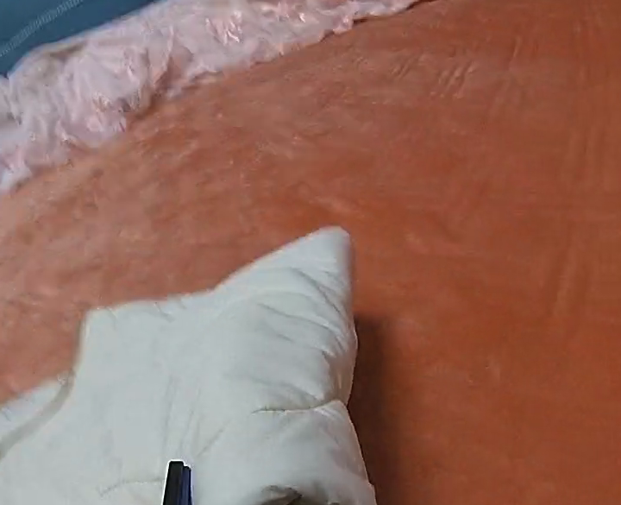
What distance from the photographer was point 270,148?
1.961ft

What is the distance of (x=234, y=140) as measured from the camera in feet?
2.214

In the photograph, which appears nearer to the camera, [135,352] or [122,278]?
[135,352]

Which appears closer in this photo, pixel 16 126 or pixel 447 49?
pixel 447 49

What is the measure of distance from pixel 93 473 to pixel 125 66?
101.8 centimetres

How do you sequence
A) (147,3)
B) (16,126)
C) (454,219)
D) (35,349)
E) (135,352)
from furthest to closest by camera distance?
1. (147,3)
2. (16,126)
3. (35,349)
4. (454,219)
5. (135,352)

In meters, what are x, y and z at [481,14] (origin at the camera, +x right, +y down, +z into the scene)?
(0.299, -0.405, 0.811)

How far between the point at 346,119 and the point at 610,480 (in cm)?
48.4

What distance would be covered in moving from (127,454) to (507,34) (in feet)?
2.333

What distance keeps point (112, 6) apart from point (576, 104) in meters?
1.293

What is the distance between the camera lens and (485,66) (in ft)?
1.955

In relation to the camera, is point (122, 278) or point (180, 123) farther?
point (180, 123)

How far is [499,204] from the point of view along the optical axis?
0.360 meters

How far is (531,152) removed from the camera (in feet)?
1.324

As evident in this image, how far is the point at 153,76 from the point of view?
1.049m

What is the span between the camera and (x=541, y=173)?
37.3 cm

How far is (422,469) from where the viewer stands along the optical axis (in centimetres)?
21.7

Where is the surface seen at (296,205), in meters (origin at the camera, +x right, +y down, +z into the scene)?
(-0.012, -0.041, 0.462)

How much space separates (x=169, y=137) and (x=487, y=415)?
2.338ft

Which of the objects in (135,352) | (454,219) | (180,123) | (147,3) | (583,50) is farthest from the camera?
(147,3)

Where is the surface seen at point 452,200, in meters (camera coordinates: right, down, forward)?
(0.104, -0.040, 0.384)

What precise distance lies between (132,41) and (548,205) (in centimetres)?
103.1

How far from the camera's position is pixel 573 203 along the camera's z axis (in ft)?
1.088
